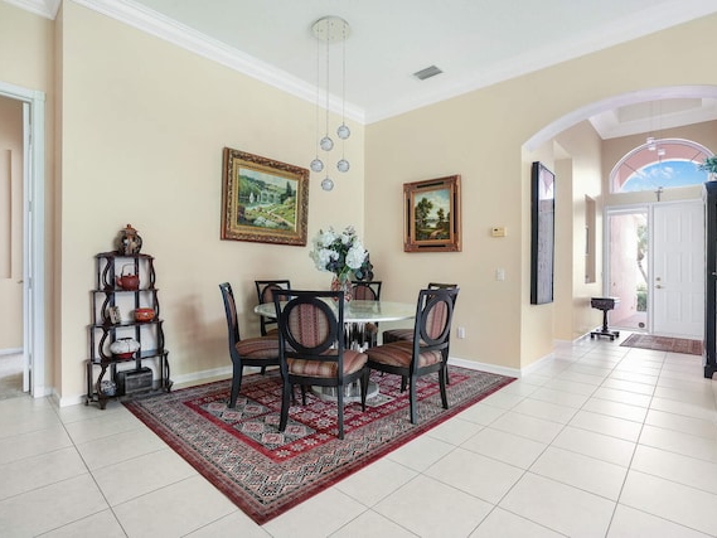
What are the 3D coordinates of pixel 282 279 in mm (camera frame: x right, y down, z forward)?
(-884, 118, 4564)

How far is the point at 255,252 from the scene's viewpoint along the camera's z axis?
4291 millimetres

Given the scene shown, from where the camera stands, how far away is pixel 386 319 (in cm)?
286

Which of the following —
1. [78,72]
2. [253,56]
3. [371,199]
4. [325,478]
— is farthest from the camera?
[371,199]

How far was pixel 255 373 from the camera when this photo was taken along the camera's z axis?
412 cm

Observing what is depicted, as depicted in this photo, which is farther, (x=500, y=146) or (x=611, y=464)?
(x=500, y=146)

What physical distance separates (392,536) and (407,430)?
1.07 metres

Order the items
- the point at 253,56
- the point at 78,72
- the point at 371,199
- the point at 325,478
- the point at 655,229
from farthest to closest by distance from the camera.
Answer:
the point at 655,229 > the point at 371,199 > the point at 253,56 > the point at 78,72 > the point at 325,478

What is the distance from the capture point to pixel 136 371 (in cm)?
326

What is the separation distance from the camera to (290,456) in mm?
2305

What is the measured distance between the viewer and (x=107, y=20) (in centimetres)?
323

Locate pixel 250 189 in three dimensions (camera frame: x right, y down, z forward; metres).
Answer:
(-1.16, -0.85, 4.19)

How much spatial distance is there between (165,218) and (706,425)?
4666 mm

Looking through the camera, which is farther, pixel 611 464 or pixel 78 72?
pixel 78 72

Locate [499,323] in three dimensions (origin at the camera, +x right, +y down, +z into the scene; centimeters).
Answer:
(153, 59, 424)

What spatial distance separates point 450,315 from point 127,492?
2.33m

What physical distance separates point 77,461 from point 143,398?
101 cm

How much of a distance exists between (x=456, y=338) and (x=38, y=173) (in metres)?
4.34

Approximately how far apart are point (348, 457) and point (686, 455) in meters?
2.06

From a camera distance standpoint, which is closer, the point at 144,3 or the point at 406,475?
the point at 406,475

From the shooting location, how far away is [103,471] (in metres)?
2.13

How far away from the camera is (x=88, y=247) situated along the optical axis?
316 centimetres

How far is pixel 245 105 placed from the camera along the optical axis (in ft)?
13.7
